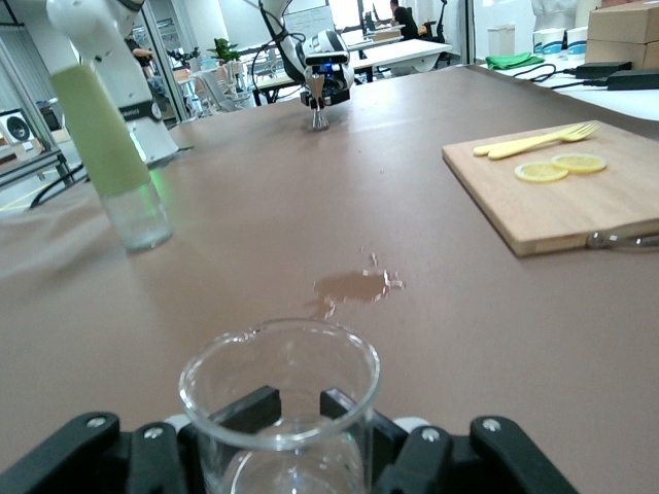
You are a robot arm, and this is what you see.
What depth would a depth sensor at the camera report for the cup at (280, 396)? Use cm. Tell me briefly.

Close to 15.5 cm.

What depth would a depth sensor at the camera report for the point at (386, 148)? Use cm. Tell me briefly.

Close to 74.9 cm.

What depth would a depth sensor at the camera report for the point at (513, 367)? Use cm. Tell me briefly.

Close to 25.9 cm.

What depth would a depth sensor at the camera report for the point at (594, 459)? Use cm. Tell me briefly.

Close to 20.0 cm.

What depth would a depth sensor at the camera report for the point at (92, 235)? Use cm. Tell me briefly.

Close to 64.6 cm.

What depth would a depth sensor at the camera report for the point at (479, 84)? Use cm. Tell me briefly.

Close to 111.8 cm.

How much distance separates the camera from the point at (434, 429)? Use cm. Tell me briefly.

Maybe 11.2 cm.

